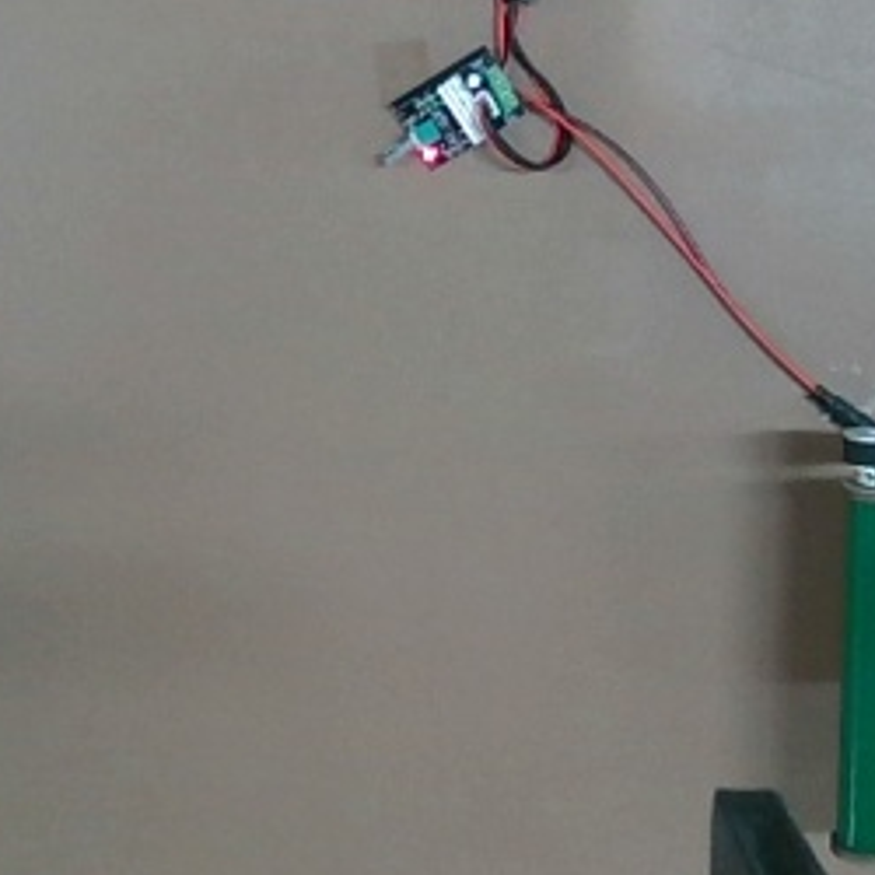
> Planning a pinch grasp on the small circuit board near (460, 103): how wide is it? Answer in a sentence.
I'd put it at 3.7 cm.
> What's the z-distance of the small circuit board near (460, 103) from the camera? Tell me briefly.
Depth: 59.6 cm.
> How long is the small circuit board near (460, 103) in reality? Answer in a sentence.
I'd put the small circuit board near (460, 103) at 6.3 cm.
